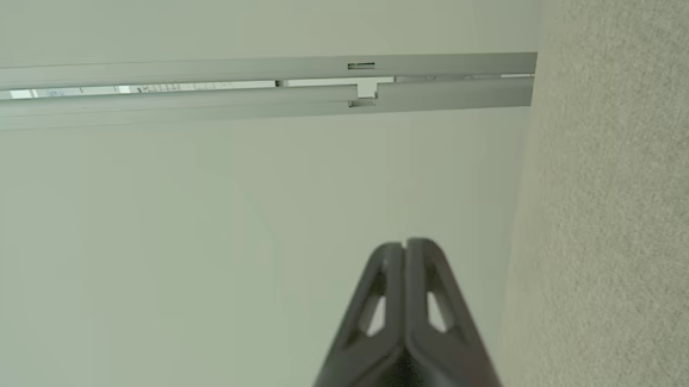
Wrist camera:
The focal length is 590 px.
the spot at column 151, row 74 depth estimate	72.0 cm.
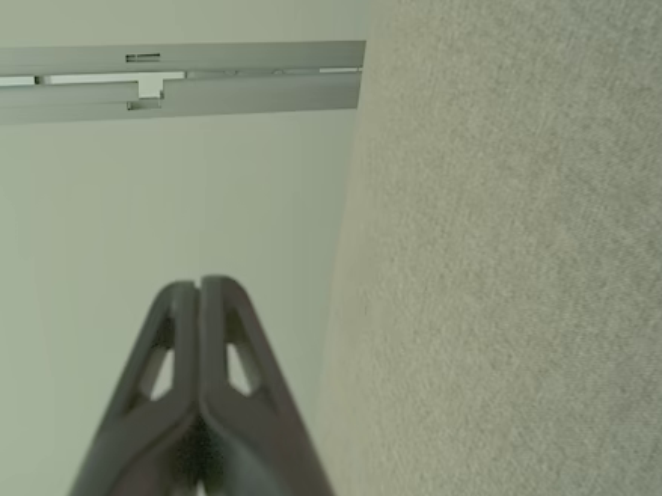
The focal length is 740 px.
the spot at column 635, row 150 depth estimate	20.4 cm.
